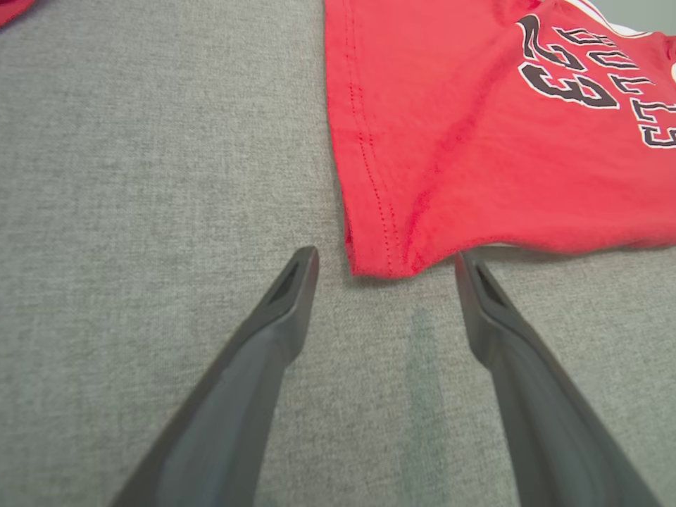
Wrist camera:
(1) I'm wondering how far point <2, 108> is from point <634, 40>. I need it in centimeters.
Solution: Around 48.5 cm
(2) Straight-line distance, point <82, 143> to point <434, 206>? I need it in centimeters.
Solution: Around 12.6 cm
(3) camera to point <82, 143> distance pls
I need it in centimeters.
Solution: Around 12.1 cm
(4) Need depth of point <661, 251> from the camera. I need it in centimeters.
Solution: Around 15.2 cm
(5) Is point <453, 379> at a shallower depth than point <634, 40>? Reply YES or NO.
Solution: YES
